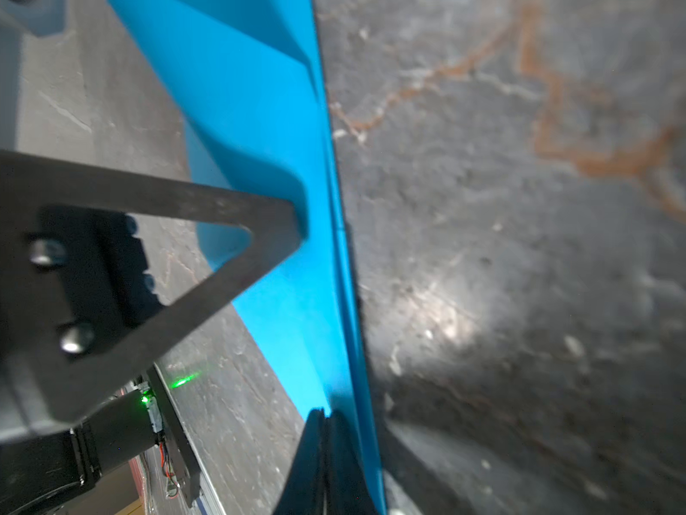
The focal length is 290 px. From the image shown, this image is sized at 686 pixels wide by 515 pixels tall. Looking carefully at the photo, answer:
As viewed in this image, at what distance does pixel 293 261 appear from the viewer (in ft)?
0.326

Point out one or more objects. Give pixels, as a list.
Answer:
- paper (288, 133)

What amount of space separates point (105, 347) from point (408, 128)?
9.2 centimetres

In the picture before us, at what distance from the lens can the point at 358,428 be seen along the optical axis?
3.59 inches

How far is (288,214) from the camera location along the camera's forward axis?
0.087 m

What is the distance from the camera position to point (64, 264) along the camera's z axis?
69 millimetres

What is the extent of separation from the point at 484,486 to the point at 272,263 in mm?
75

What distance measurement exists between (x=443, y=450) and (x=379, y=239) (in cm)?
5.3

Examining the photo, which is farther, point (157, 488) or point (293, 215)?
point (157, 488)

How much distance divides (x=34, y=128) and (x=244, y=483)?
503mm

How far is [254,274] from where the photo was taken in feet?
0.282

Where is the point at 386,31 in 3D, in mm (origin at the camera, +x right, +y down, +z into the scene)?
(9, -47, 65)

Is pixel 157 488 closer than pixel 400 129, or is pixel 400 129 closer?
pixel 400 129

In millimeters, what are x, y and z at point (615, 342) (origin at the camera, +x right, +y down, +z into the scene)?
(44, 13, 49)

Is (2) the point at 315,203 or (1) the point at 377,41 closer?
(1) the point at 377,41

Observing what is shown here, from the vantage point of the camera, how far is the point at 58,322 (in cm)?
6.6

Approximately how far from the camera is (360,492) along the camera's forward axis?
61 mm

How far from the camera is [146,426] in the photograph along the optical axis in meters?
0.297
